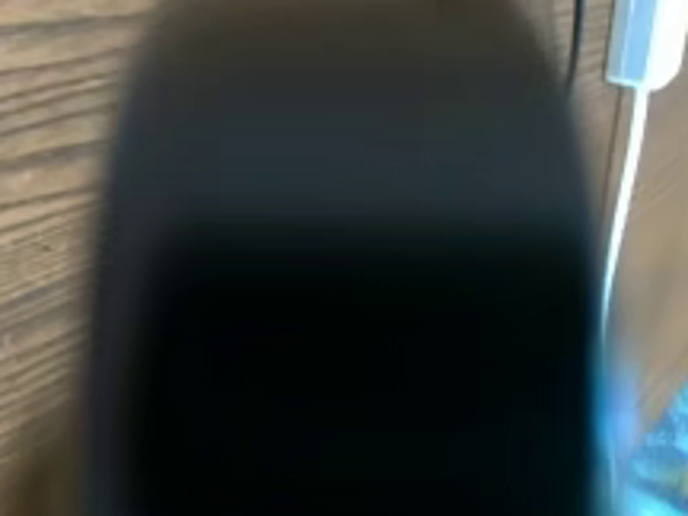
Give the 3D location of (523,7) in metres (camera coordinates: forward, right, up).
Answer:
(0.456, 0.077, 0.107)

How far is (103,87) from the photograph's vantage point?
0.259 metres

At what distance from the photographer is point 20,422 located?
26.1cm

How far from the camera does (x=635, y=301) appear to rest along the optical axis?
2.439ft

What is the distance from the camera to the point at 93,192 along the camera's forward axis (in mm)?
265

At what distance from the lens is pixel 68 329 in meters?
0.268

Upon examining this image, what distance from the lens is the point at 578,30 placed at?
1.671 ft

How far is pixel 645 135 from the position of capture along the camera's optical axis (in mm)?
651

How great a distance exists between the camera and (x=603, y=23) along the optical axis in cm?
53.8

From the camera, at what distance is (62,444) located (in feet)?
0.908
